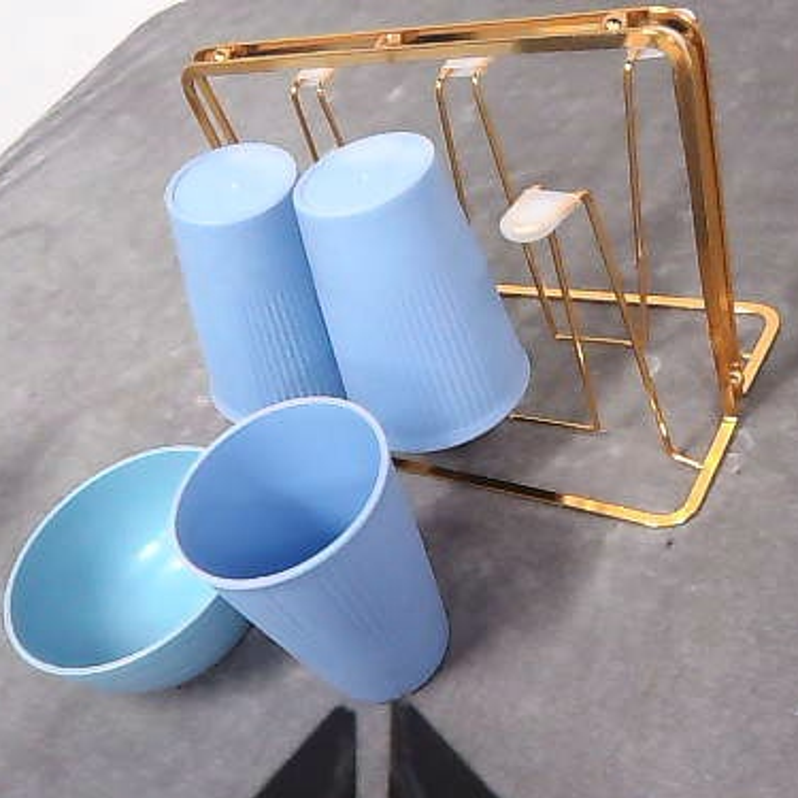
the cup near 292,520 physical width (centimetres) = 7.1
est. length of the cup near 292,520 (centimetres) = 11.8
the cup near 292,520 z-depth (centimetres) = 37.8
